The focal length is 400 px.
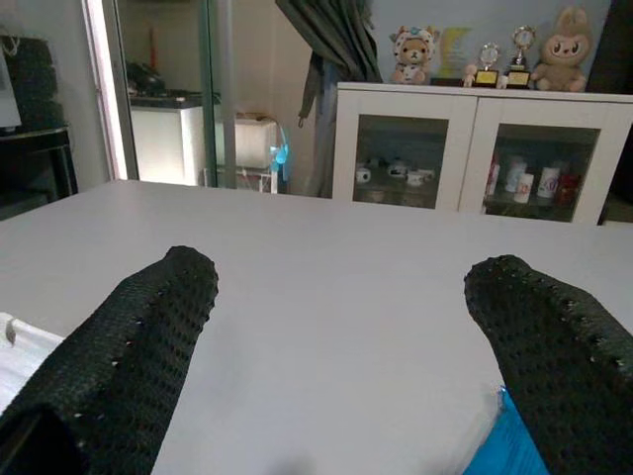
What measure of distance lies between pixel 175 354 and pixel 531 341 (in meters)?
0.071

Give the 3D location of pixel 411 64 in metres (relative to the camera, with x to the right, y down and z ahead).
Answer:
(0.295, -0.503, 1.196)

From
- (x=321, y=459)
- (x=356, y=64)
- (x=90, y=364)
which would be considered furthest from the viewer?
(x=356, y=64)

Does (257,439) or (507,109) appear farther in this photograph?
(507,109)

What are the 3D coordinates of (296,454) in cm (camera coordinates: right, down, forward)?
(-0.9, 12.2, 22.3)

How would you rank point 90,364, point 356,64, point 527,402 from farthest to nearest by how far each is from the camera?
point 356,64, point 527,402, point 90,364

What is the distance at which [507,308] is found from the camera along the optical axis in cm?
9.0

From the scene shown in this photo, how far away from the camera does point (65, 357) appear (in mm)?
61

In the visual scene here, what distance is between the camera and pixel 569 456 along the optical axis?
70 mm

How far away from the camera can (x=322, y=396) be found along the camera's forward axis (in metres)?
0.264

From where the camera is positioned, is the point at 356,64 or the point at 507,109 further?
the point at 356,64

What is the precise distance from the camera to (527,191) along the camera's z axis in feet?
3.436

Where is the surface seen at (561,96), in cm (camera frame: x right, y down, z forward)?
(58.4, -32.3, 94.2)

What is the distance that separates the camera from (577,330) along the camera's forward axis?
0.069 metres

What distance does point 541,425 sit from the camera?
3.05 inches

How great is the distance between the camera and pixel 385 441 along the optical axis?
0.761 ft

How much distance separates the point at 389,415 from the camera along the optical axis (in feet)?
0.821

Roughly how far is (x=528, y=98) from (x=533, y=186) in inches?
9.12

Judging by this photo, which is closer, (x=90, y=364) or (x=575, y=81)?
(x=90, y=364)

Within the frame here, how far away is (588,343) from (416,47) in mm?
1268

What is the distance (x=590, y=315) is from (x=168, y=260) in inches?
3.33

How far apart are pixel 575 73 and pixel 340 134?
0.681m

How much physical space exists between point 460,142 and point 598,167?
0.326 m
